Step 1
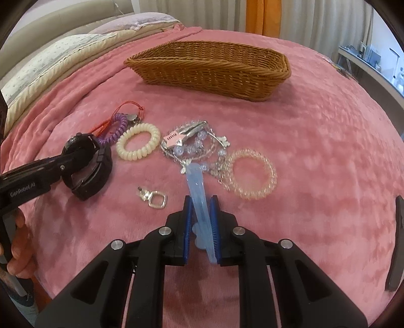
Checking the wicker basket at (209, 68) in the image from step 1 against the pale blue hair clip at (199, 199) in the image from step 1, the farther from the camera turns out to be the wicker basket.
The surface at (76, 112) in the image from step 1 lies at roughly 235 millimeters from the camera.
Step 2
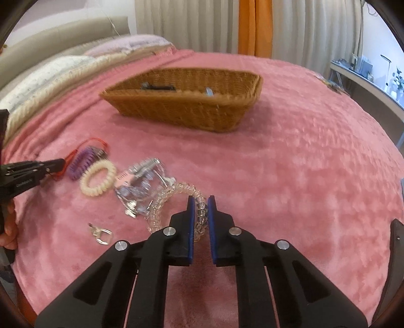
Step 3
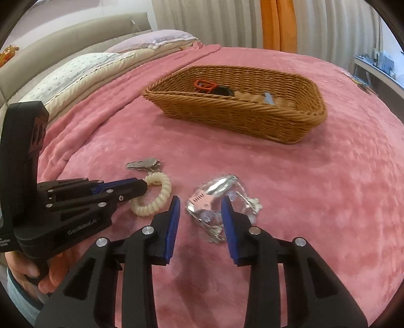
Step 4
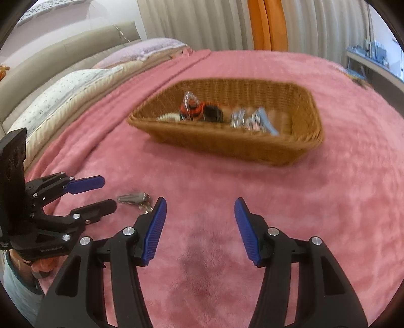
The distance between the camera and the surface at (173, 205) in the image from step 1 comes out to 123 millimeters.
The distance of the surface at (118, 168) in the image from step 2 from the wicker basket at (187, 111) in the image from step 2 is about 114 millimeters.
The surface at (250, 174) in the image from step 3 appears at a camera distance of 163 millimeters.
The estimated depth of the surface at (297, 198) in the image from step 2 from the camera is 134 millimeters.
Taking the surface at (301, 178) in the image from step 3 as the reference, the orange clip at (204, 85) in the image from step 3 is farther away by 88 millimeters.
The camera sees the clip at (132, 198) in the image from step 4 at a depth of 185 millimeters.
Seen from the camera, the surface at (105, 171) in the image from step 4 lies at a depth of 240 millimeters.
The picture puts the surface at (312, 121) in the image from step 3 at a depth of 128 millimeters.
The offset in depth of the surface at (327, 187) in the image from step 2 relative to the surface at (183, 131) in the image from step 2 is -82 millimeters.
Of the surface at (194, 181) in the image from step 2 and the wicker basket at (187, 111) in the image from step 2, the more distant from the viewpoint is the wicker basket at (187, 111) in the image from step 2.
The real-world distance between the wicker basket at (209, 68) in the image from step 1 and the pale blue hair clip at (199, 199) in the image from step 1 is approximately 166 millimeters.
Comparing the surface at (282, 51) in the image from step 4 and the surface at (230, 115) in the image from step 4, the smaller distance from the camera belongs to the surface at (230, 115) in the image from step 4.
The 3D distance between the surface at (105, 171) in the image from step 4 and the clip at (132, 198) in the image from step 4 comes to 104 millimeters.
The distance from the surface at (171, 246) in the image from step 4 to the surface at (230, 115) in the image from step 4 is 230 millimeters.
